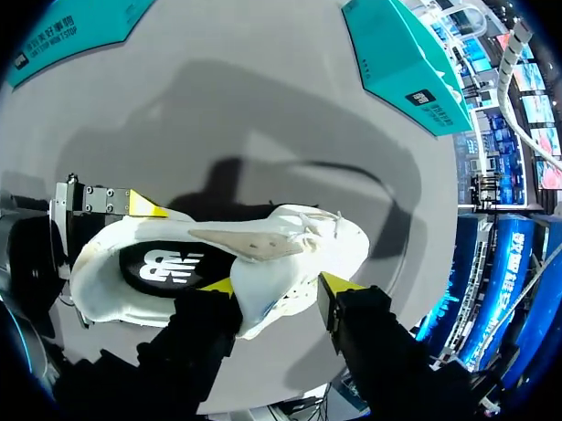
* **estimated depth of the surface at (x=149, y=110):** 15.8 cm
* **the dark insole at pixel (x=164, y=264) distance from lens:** 14.1 cm
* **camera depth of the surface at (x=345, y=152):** 26.5 cm
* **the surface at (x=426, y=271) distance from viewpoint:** 41.2 cm
